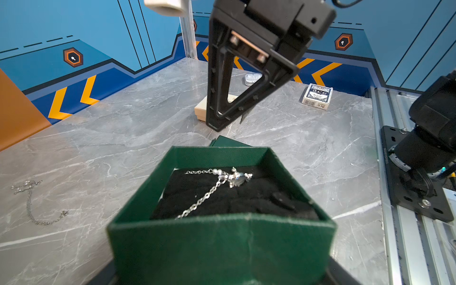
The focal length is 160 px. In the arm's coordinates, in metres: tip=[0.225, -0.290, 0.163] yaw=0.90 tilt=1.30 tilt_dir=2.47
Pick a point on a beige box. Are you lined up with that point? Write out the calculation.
Beige box: at (200, 109)
Spot straight below the gripper: (224, 280)
Gap right in the image ~ -0.058 m
Gap up in the image ~ 0.296 m
Image right, in the arm's axes = (cos(yaw), sin(yaw)) = (cos(0.90), sin(0.90)) = (0.622, 0.783)
Image up, in the arm's axes = (-sin(yaw), cos(yaw)) = (-0.783, 0.622)
Move = gap right * image right + gap up * image up = -0.058 * (0.622, 0.783) + 0.296 * (-0.783, 0.622) = (-0.268, 0.139) m
Target = tip + move = (0.225, -0.290) + (-0.268, 0.139) = (-0.043, -0.151) m
Length of the move = sqrt((-0.268)**2 + 0.139**2) = 0.302 m
Lined up (within 0.02 m)? 0.302 >= 0.02, so no
